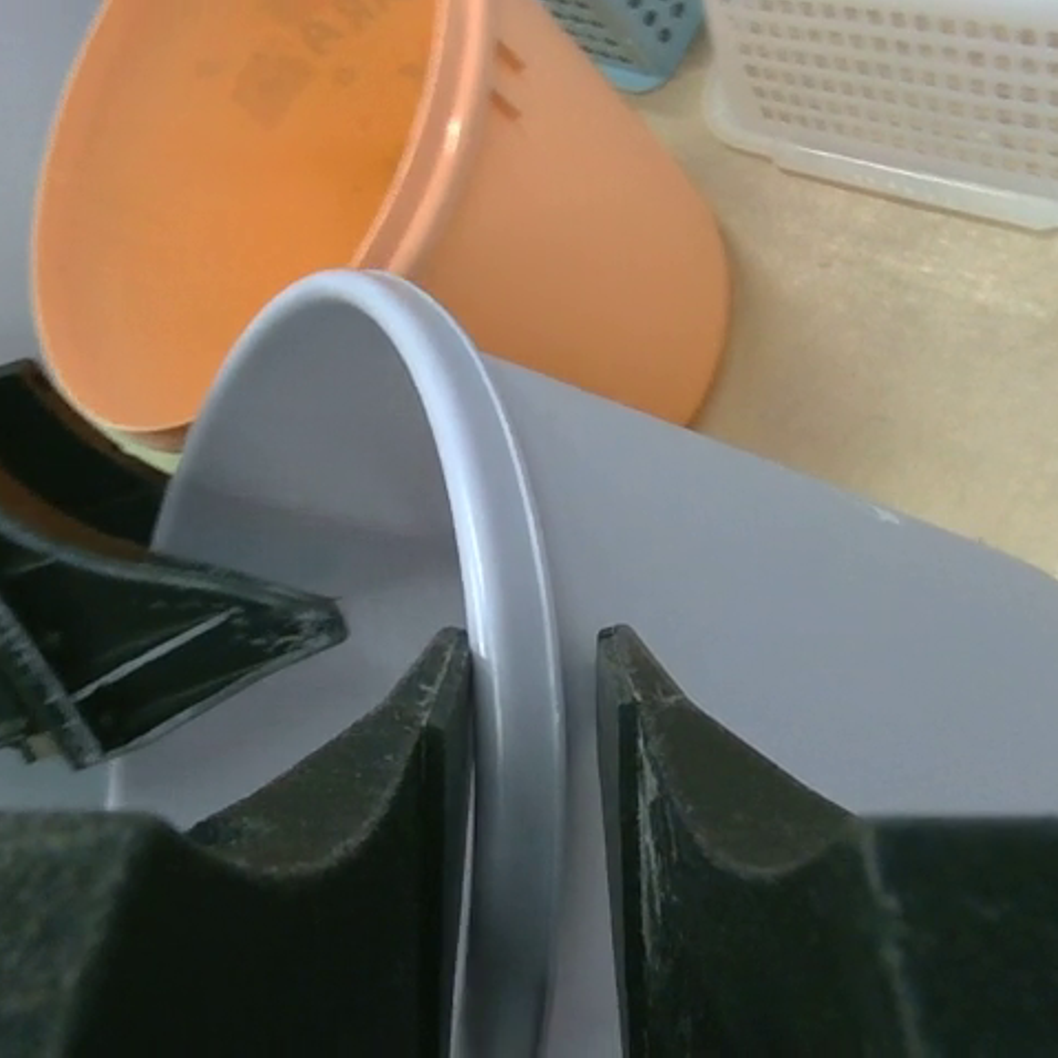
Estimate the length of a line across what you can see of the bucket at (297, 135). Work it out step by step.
Physical size ≈ 30.1 cm
Edges: (36, 224), (714, 224)
Apparent size = 714 - 36 = 678 px
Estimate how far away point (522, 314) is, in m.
0.348
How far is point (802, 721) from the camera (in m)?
0.178
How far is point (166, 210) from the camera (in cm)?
44.6
